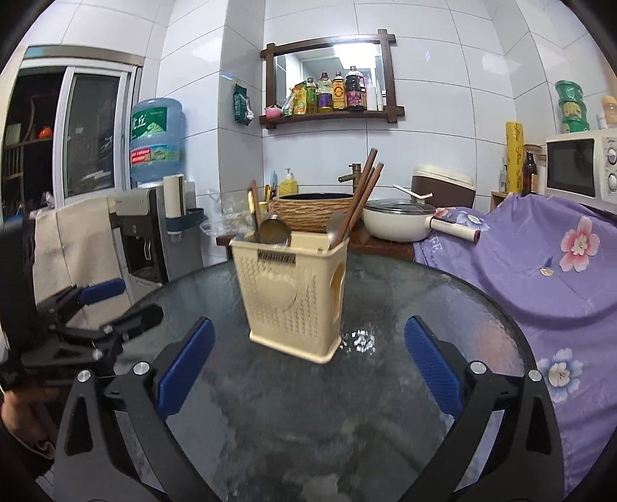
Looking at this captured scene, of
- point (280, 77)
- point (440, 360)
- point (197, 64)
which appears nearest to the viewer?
point (440, 360)

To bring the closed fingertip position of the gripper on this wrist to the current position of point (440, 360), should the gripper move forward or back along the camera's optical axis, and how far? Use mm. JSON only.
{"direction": "back", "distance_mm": 53}

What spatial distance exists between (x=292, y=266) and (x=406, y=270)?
1.375 feet

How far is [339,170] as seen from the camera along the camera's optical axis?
1.197 m

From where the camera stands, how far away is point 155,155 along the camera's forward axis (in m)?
0.804

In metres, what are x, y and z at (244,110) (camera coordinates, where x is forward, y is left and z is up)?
(0.972, 0.307, 0.668)

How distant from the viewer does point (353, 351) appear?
31.2 cm

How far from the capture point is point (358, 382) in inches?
10.05

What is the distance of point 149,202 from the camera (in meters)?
0.776

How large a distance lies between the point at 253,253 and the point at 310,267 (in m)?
0.076

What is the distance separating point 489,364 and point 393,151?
108.6 cm

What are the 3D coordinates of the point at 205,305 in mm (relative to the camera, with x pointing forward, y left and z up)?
(444, 209, -114)

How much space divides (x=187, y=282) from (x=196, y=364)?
0.532 metres

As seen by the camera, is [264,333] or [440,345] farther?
[264,333]

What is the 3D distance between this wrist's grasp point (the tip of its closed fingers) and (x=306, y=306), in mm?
147

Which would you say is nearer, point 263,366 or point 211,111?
point 263,366

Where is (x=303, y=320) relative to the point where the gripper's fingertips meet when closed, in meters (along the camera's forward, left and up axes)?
(0.155, 0.007, -0.051)

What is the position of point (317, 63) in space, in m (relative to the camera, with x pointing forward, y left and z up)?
(1.044, -0.051, 1.054)

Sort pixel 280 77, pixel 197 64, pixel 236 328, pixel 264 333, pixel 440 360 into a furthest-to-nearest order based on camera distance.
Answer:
pixel 280 77 > pixel 197 64 > pixel 236 328 > pixel 264 333 > pixel 440 360

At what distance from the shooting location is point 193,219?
3.051ft

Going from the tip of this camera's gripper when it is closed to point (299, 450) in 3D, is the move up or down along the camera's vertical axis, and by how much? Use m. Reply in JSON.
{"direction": "down", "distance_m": 0.157}

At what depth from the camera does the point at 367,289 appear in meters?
0.498

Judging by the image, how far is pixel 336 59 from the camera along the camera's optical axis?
3.295 feet

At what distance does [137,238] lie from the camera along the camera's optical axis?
915 millimetres

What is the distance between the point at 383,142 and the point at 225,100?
0.802 metres

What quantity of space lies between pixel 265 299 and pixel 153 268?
0.882 meters
